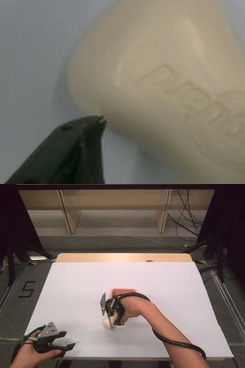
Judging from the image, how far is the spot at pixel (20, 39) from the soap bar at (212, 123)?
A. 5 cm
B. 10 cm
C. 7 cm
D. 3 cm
C. 7 cm
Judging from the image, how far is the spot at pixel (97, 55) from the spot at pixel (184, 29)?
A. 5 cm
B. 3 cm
B. 3 cm
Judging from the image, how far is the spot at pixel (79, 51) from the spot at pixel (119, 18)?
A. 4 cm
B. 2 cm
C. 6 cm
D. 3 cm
B. 2 cm
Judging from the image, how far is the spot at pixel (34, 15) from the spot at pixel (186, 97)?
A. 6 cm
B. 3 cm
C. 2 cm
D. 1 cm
A. 6 cm
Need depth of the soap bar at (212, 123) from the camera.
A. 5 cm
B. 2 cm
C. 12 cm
C. 12 cm
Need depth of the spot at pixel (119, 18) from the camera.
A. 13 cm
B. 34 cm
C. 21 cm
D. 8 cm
A. 13 cm
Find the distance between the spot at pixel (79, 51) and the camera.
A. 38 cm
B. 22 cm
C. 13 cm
C. 13 cm
